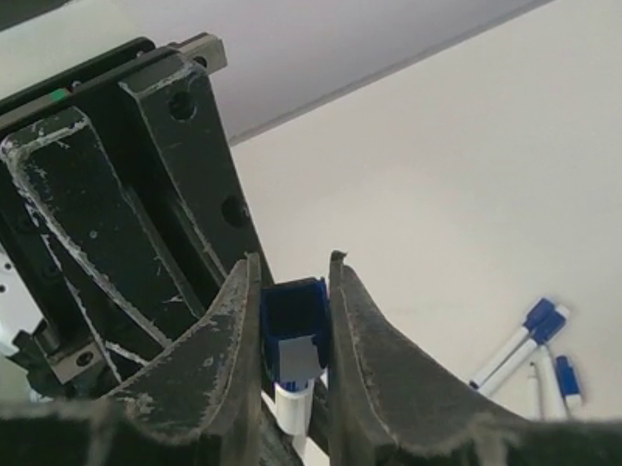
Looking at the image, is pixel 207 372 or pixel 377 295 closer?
pixel 207 372

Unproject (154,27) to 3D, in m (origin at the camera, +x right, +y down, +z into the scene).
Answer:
(-0.172, -0.227, 0.724)

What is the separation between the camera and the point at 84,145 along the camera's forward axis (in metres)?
0.162

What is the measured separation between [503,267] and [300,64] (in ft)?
1.214

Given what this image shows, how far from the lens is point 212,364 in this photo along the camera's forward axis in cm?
8.9

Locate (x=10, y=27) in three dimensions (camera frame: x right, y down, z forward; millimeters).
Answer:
(-75, -52, 164)

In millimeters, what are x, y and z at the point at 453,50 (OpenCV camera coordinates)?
(176, -226, 819)

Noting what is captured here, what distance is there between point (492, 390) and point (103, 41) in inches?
18.46

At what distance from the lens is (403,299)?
63.0 cm

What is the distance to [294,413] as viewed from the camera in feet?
0.571

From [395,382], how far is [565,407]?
1.667 ft

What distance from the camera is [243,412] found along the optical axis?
7.7 centimetres

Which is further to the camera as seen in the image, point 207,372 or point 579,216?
point 579,216

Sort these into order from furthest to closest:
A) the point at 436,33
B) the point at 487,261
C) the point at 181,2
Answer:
the point at 436,33
the point at 181,2
the point at 487,261

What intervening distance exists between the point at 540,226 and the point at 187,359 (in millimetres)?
603

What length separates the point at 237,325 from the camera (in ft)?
0.340

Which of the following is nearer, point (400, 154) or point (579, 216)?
point (579, 216)

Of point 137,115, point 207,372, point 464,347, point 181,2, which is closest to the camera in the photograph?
point 207,372

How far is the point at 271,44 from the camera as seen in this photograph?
2.600 feet

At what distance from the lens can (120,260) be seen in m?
0.171

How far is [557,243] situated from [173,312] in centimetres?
52.5

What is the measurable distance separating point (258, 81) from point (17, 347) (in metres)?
0.455

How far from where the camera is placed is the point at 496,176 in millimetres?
690
